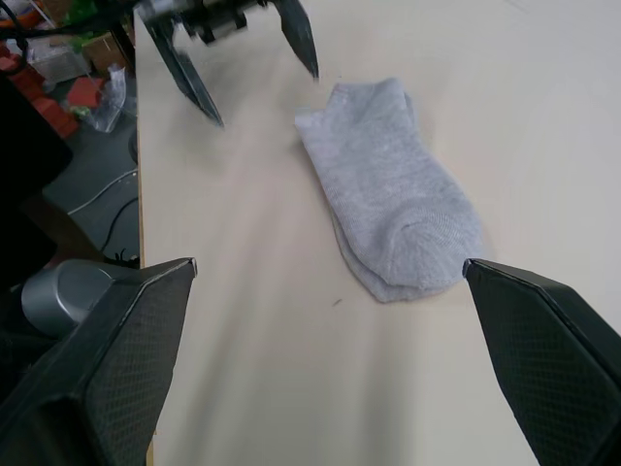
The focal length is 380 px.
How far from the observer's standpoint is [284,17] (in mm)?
245

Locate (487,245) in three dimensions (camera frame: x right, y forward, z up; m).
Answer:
(0.099, 0.210, -0.009)

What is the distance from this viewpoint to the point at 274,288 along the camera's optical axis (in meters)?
0.23

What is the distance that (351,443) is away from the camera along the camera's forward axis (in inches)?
6.75

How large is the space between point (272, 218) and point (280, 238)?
0.02 meters

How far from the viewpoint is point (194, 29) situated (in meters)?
0.26

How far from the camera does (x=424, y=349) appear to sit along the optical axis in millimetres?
188

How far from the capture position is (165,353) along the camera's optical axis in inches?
3.20

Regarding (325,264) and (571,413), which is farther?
(325,264)

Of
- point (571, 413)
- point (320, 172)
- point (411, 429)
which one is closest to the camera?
point (571, 413)

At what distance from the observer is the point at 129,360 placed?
2.53 inches

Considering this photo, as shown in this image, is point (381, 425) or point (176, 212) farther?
point (176, 212)

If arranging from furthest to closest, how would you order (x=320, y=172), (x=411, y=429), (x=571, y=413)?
(x=320, y=172), (x=411, y=429), (x=571, y=413)

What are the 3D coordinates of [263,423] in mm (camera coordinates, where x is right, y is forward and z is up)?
(-23, 184, -95)

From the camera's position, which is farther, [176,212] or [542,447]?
[176,212]

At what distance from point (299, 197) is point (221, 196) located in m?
0.06

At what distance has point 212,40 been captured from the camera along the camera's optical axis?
0.872 feet

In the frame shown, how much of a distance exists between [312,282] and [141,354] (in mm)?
159

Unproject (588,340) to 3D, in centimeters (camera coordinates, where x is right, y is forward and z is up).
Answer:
(4.6, 6.1, -1.8)

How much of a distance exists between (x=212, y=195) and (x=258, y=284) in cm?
9.5

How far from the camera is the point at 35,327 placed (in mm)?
338

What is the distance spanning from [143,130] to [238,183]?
0.460 ft

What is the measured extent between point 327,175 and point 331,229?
38 mm
